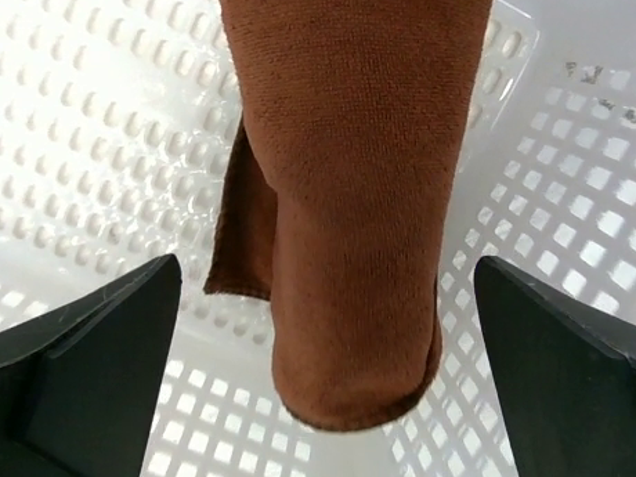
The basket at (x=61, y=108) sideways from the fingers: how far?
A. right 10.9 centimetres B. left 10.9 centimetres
B
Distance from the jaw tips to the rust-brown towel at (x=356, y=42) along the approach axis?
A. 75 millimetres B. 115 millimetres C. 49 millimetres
C
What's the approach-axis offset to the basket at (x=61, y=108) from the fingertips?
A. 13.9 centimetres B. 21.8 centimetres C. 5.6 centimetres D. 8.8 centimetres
D
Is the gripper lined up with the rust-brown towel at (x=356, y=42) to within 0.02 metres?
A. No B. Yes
A
